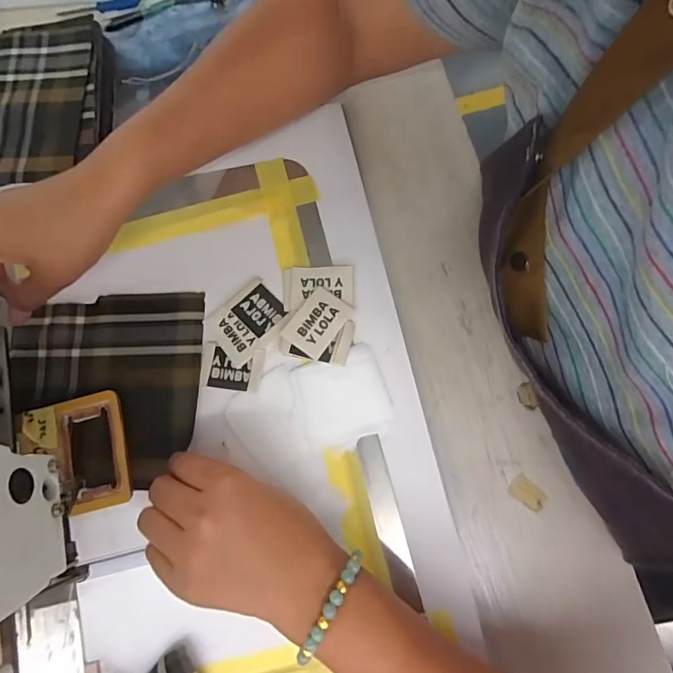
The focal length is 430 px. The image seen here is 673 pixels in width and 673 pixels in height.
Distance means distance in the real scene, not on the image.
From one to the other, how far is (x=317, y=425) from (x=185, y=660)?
17.9cm

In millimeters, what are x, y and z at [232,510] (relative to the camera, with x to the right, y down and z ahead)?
(-57, 94, 235)

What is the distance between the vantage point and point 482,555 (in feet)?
1.042

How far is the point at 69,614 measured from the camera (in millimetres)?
307

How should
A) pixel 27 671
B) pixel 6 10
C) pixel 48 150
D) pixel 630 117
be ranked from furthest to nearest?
pixel 6 10
pixel 48 150
pixel 27 671
pixel 630 117

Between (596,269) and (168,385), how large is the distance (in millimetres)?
294

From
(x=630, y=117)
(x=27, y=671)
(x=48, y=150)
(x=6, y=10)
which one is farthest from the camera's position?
(x=6, y=10)

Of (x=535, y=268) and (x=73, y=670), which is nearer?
(x=535, y=268)

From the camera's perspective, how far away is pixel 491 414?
337mm

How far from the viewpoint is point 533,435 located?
337 millimetres

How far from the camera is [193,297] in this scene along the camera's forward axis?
1.128 feet

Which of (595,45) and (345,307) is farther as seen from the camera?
(345,307)

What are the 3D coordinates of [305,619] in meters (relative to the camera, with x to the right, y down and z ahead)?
(-0.018, 0.158, 0.246)

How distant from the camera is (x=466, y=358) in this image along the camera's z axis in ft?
1.122

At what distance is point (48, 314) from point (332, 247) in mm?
240

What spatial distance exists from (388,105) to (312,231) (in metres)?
0.138

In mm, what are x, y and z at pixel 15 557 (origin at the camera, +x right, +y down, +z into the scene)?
(-156, 107, 206)

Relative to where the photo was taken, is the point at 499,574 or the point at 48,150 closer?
the point at 499,574

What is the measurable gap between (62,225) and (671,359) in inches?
13.91

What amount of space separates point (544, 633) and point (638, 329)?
0.227 m

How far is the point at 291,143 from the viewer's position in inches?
14.18

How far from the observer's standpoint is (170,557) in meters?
0.240

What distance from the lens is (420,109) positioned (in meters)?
0.372
